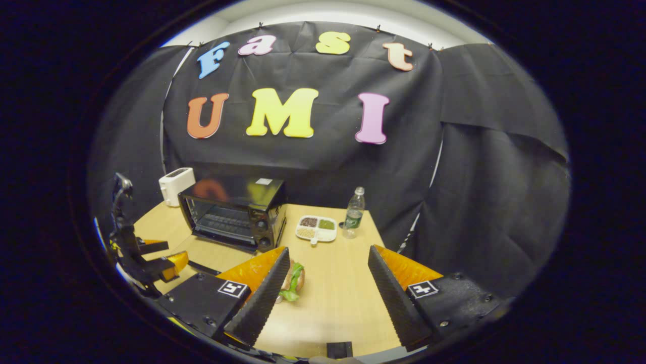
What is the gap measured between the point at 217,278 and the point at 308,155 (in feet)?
2.548

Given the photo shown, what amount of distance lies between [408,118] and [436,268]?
0.925 m

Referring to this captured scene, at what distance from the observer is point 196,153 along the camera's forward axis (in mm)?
743

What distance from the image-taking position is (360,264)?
17.74 inches

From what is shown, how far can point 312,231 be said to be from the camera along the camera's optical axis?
57.8 centimetres

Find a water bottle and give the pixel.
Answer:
(355, 212)

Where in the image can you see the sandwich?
(292, 279)

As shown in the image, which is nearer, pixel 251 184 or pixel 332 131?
pixel 251 184

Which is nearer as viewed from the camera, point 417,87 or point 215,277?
point 215,277

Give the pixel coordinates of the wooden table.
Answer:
(337,293)

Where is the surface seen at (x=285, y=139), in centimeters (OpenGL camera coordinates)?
(-20.3, 26.3, -77.6)

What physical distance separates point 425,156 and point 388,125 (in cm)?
29.1

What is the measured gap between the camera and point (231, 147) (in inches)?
29.57

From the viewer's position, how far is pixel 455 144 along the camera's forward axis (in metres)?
0.616

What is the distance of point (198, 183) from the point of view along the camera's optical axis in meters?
0.481

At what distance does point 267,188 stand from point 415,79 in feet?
3.326

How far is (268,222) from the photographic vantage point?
0.405 m

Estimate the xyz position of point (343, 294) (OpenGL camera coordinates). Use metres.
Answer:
(0.046, -0.322, -0.332)

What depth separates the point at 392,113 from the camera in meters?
0.723
